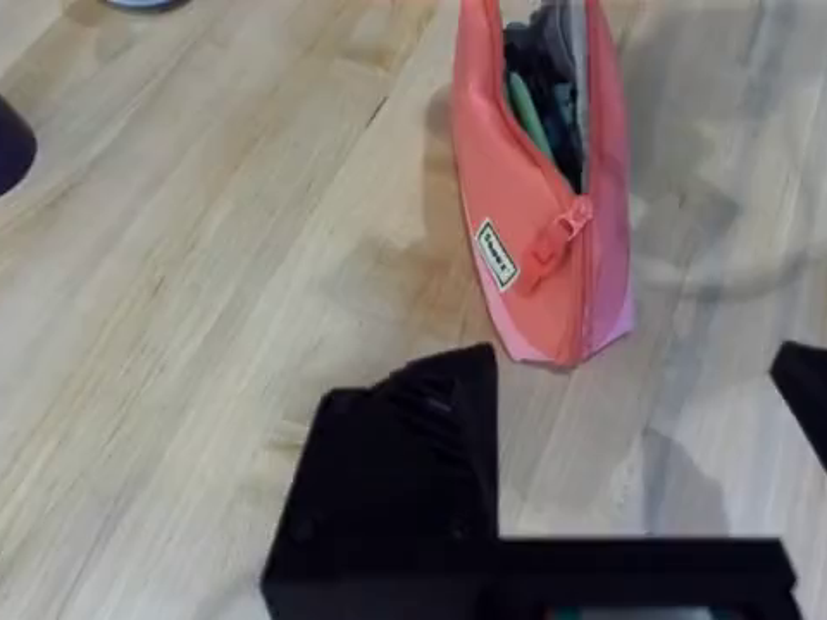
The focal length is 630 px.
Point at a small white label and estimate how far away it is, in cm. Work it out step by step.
Pixel: (490, 247)
Edge pixels: (481, 226), (510, 282)
Apparent size = sqrt((510 - 481)^2 + (282 - 226)^2) = 63 px
True size ≈ 3.6 cm
Distance = focal length * true size / apparent size = 630 * 3.6 / 63 = 36.0 cm
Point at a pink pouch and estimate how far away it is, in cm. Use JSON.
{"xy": [547, 231], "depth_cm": 29.4}
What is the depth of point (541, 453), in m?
0.34
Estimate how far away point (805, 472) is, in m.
0.35
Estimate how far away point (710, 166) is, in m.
0.42
